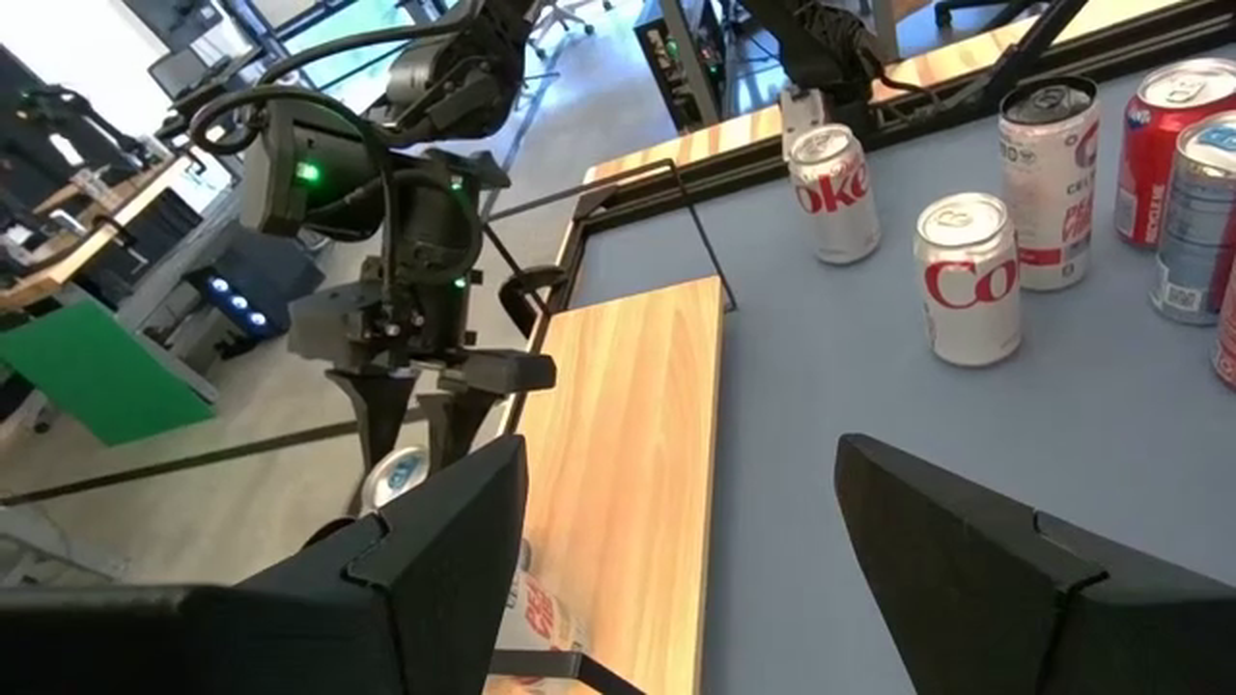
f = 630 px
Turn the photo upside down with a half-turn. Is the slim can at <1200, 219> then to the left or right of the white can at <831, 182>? left
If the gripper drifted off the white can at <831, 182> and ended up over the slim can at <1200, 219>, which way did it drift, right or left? right
